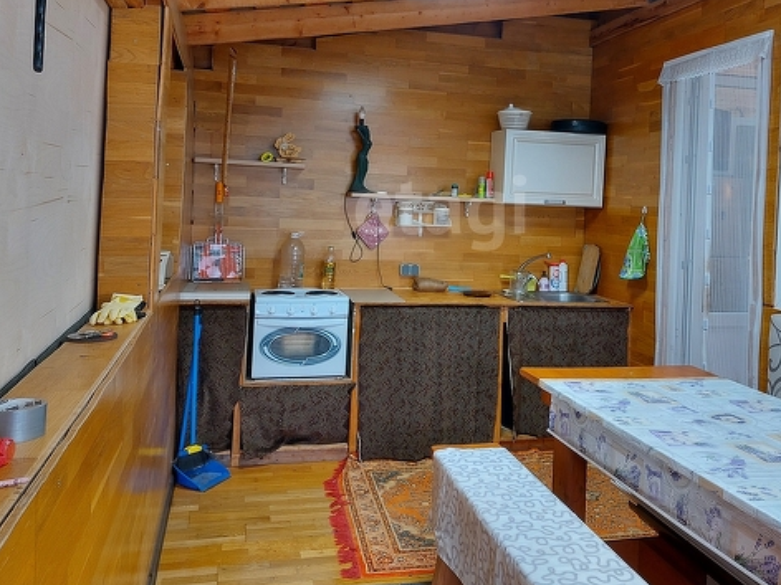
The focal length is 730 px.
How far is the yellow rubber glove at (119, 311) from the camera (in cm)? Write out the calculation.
Endpoints: (90, 318), (138, 317)
Real size ≈ 14.1 cm
Size in the image = √((138 - 90)² + (318 - 317)²) = 48 px
Depth = focal length × real size / size in the image = 730 × 14.1 / 48 = 214.4 cm
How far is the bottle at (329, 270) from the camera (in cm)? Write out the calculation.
Endpoints: (330, 245), (328, 289)
Real size ≈ 27.6 cm
Size in the image = √((330 - 328)² + (289 - 245)²) = 44 px
Depth = focal length × real size / size in the image = 730 × 27.6 / 44 = 457.9 cm
